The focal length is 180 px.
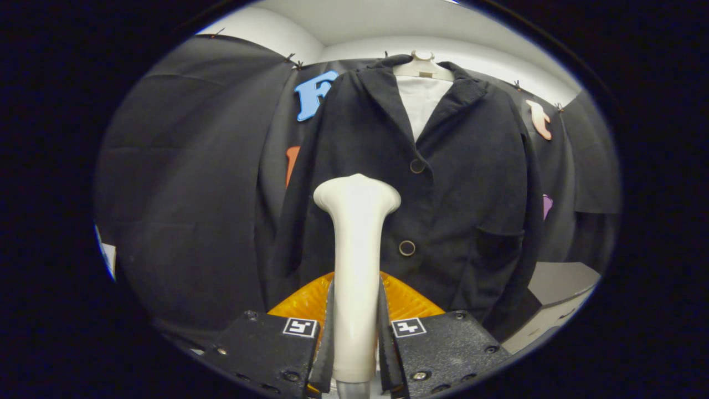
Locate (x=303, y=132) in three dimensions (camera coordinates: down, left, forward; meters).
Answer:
(-0.382, 0.267, 0.765)

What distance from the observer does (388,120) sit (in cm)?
24.5

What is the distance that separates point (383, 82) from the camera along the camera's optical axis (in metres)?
0.25

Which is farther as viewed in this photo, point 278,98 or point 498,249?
point 278,98

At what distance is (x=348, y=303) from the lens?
97 mm

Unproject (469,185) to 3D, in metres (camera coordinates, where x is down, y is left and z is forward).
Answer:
(-0.026, -0.153, 0.215)

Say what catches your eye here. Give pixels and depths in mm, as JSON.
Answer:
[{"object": "cream plastic garment steamer", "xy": [355, 266], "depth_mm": 116}, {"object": "dark woollen two-button jacket", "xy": [421, 194], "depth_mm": 225}]

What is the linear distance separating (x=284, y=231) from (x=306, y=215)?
62 millimetres

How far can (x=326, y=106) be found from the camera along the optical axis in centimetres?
32.1

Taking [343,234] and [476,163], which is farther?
[476,163]

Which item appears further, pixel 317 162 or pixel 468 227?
pixel 317 162

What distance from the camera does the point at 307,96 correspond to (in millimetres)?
739

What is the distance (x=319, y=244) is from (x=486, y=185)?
0.27 meters

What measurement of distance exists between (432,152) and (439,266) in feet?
0.61

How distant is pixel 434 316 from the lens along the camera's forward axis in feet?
0.21

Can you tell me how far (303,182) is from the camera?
1.058 ft

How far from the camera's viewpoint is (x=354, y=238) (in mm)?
129

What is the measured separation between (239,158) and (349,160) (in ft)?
2.09
